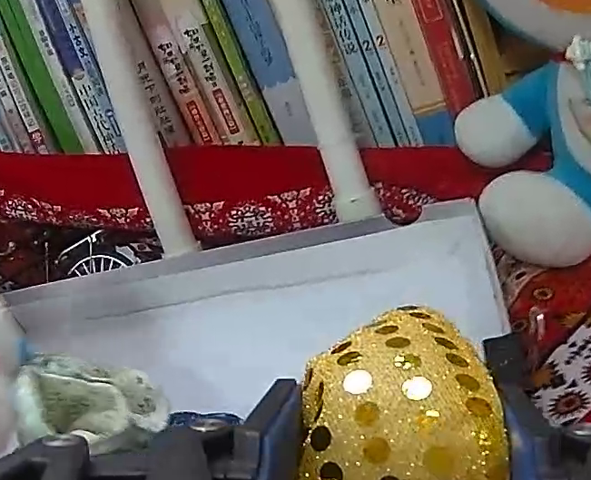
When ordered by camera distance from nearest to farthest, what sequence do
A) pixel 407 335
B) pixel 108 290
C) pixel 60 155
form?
1. pixel 407 335
2. pixel 108 290
3. pixel 60 155

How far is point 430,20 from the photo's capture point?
14.62 inches

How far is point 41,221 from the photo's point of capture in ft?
1.41

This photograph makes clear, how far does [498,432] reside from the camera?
0.12 metres

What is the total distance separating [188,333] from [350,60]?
0.19 m

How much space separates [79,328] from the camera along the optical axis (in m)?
0.39

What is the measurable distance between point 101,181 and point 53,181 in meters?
0.04

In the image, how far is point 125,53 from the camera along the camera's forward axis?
0.38 metres

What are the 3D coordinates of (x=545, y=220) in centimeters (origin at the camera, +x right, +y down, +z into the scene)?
(12.0, -0.9, 31.1)

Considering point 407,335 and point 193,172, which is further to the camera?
point 193,172

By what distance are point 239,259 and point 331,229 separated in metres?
0.05

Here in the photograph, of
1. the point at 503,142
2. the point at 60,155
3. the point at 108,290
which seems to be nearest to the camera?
the point at 503,142

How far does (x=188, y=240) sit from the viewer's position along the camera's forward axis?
0.40m

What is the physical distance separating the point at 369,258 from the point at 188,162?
5.34 inches

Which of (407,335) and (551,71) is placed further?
(551,71)

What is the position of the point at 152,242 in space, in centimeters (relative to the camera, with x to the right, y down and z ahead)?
(-9.0, 0.2, 41.9)

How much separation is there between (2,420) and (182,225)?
19.5 cm

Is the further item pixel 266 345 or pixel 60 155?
pixel 60 155

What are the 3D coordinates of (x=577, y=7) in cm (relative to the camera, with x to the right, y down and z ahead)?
(12.2, -10.4, 26.8)

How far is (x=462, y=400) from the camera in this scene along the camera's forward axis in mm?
121

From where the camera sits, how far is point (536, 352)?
0.906 ft

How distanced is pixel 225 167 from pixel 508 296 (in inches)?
7.53

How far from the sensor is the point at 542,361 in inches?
10.66
